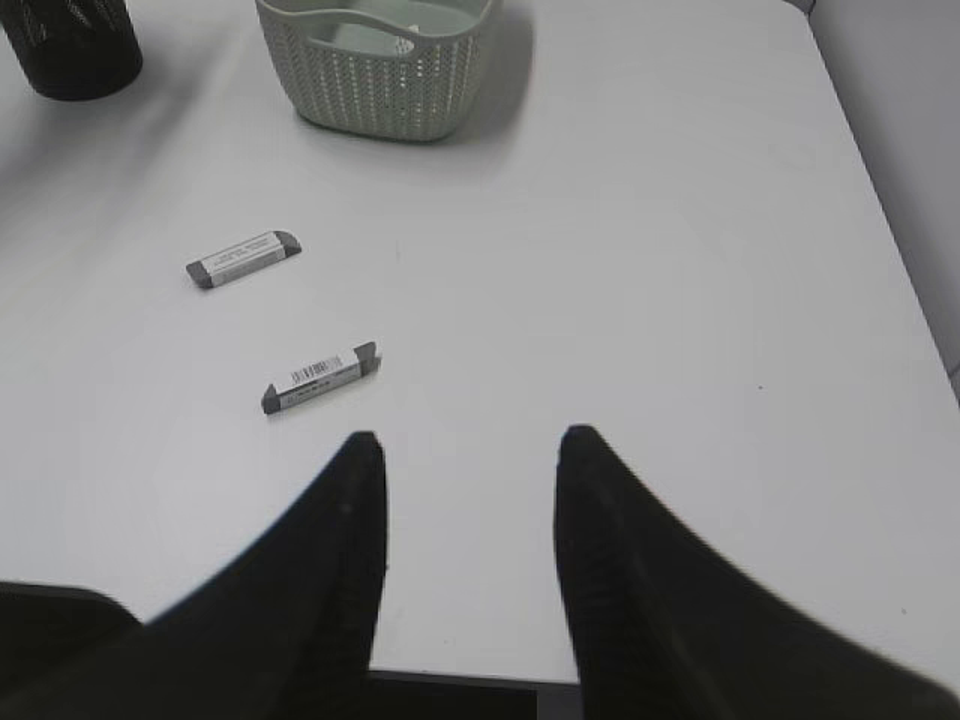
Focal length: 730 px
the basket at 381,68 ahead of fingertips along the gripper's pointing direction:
14.9 inches
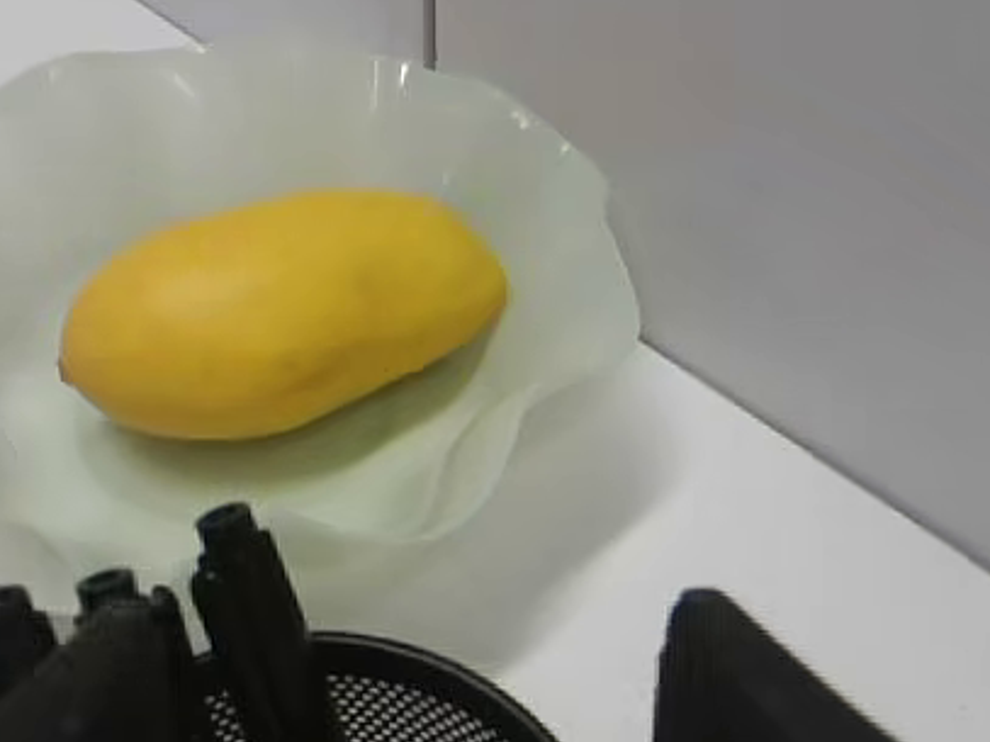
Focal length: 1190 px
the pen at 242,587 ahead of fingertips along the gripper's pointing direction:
1.1 inches
